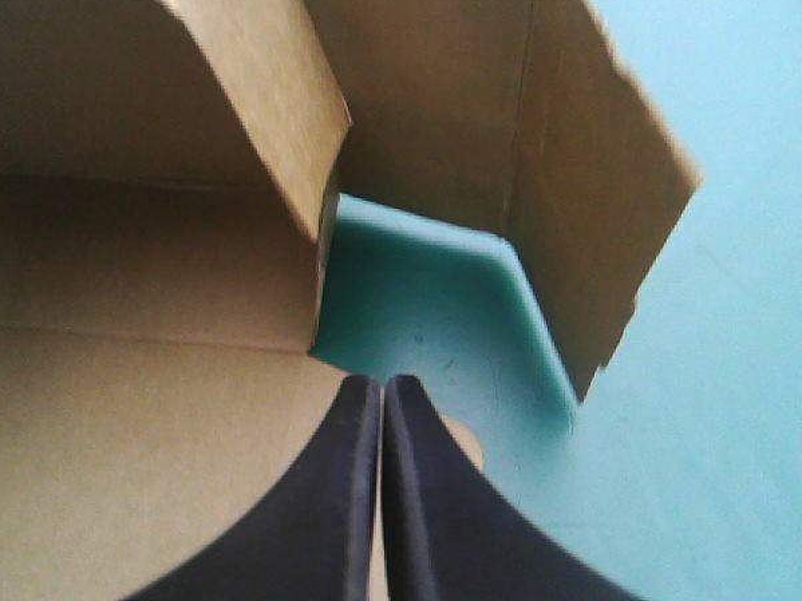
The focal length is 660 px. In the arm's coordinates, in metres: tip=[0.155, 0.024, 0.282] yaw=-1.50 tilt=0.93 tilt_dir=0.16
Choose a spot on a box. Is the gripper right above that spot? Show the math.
Box: pixel (121, 307)
Where the gripper would land: (423, 571)
Error right in the image: about -0.169 m
Error up in the image: about 0.135 m
Image right, in the arm's axes = (cos(yaw), sin(yaw)) = (cos(-1.50), sin(-1.50)) = (0.071, -0.997)
Image up, in the arm's axes = (-sin(yaw), cos(yaw)) = (0.997, 0.071)
Move = error right * image right + error up * image up = -0.169 * (0.071, -0.997) + 0.135 * (0.997, 0.071) = (0.123, 0.178) m
Goal = tip + move = (0.155, 0.024) + (0.123, 0.178) = (0.278, 0.202) m
Distance to move = sqrt(0.123^2 + 0.178^2) = 0.216 m
Lined up (within 0.02 m)? 0.216 >= 0.02, so no
